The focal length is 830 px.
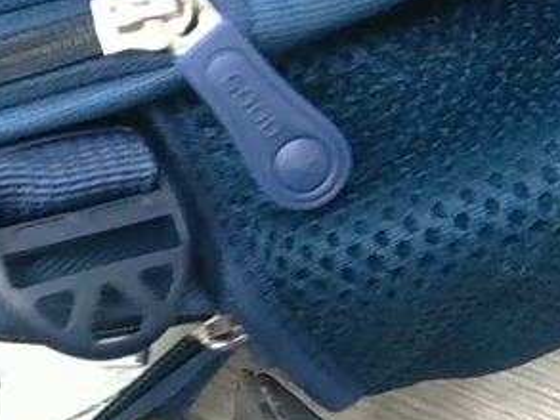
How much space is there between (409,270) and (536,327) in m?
0.028

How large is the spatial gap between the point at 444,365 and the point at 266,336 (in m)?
0.033

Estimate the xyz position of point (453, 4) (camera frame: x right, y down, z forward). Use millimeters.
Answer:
(26, -31, 139)

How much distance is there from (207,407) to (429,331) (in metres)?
0.115

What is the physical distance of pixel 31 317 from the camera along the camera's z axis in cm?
11.6

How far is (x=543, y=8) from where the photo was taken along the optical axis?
13.9cm

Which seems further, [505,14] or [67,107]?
[505,14]

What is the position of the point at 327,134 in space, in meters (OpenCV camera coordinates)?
(0.006, -0.010, 0.121)

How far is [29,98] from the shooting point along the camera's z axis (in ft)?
0.379

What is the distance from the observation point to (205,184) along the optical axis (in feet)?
0.419

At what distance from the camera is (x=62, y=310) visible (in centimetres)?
11.8

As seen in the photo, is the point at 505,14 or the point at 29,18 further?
the point at 505,14

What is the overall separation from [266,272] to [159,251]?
17 millimetres

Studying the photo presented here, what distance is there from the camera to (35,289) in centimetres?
11.4

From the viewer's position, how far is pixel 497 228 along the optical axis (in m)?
0.128

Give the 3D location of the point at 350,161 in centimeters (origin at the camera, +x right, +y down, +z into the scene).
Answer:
(1.0, -0.7, 13.0)

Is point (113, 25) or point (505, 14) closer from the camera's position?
point (113, 25)

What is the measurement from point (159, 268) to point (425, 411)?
121 millimetres

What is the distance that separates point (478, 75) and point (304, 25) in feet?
0.097

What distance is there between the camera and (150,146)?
0.124 m

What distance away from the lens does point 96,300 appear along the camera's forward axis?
120 millimetres
